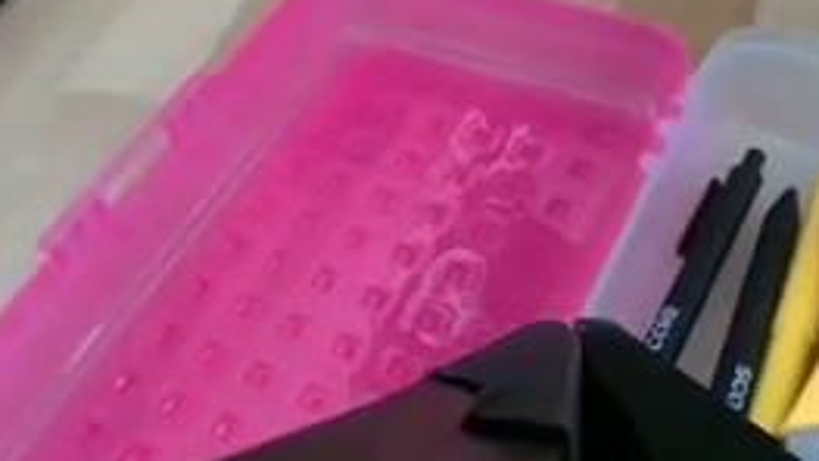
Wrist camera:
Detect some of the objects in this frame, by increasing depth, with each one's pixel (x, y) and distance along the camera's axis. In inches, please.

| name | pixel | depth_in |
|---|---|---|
| black marker | [748, 331] | 10.1 |
| black marker | [714, 222] | 11.1 |

